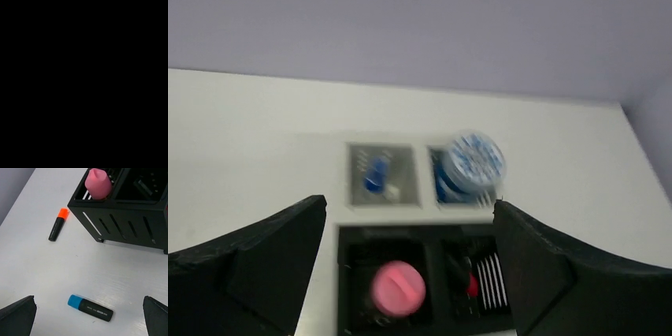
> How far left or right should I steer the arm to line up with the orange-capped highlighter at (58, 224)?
Best guess: 10.4 centimetres to the left.
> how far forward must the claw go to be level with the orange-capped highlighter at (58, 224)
37.9 centimetres ahead.
